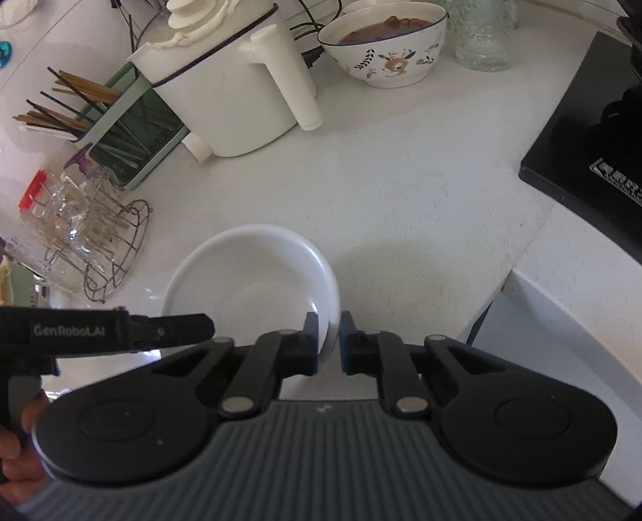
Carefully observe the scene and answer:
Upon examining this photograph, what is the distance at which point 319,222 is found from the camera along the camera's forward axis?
23.6 centimetres

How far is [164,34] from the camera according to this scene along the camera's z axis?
0.728ft

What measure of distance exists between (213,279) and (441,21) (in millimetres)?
306

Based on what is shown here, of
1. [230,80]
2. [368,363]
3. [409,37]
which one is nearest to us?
[368,363]

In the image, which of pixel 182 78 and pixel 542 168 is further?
pixel 182 78

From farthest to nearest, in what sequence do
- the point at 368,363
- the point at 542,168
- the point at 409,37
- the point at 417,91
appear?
the point at 417,91
the point at 409,37
the point at 542,168
the point at 368,363

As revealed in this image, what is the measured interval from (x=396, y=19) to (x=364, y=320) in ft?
1.20

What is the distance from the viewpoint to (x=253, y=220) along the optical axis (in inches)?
10.45

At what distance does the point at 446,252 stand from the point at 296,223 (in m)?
0.12

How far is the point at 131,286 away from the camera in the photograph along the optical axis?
29.4 cm

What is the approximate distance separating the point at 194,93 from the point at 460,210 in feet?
0.86

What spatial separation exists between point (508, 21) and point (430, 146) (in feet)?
0.65

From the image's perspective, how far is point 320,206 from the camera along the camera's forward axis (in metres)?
0.24

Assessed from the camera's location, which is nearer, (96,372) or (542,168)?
(542,168)

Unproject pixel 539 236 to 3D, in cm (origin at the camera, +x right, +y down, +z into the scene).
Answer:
(14.5, -0.6, 16.3)

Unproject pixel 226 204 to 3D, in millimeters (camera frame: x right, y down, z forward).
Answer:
(-102, -42, 293)

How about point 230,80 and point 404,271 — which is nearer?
point 404,271

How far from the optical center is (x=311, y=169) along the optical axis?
271mm

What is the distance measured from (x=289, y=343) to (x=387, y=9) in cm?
40.6

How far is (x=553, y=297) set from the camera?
5.55 inches

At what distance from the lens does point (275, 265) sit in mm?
171

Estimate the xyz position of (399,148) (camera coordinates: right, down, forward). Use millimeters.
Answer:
(65, -84, 246)

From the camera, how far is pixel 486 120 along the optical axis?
0.749 feet
